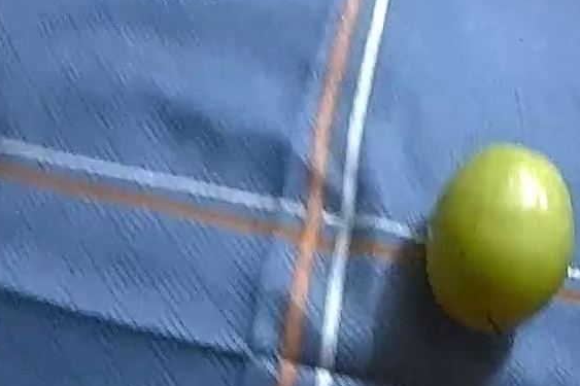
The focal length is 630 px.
Give me the depth of the green apple at pixel [501, 224].
15.2 cm.
Can you estimate how wide the green apple at pixel [501, 224] actually is?
3.8 cm.
